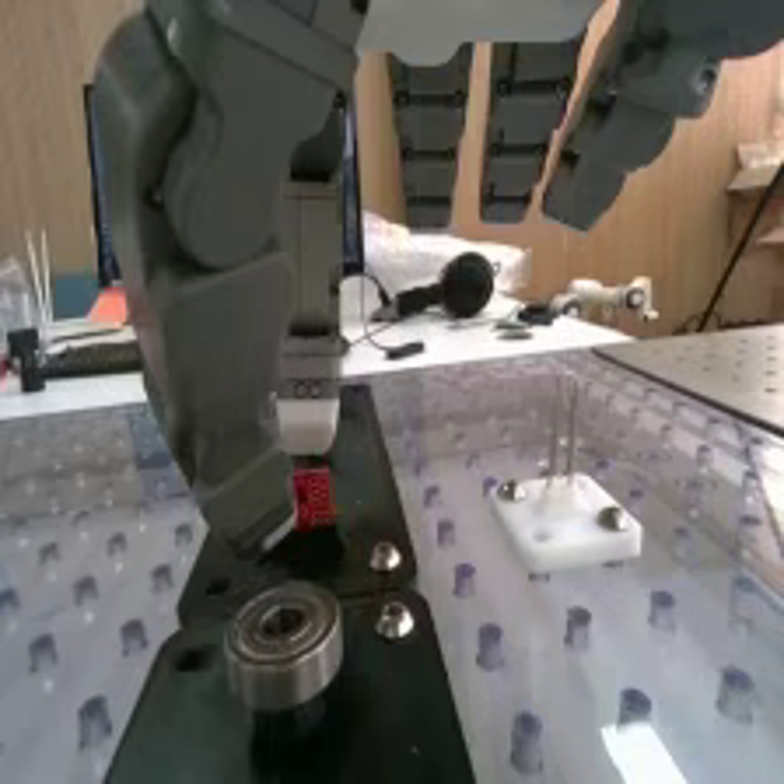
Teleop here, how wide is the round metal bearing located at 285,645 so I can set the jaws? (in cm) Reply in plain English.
In reality, the round metal bearing located at 285,645 is 2.2 cm wide.
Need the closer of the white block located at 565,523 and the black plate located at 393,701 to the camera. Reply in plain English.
Between the white block located at 565,523 and the black plate located at 393,701, the lens is nearest to the black plate.
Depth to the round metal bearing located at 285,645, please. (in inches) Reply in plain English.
The range from the camera to the round metal bearing located at 285,645 is 3.6 in.
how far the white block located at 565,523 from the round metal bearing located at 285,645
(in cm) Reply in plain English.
A string stretched from the white block located at 565,523 to the round metal bearing located at 285,645 would measure 9.9 cm.
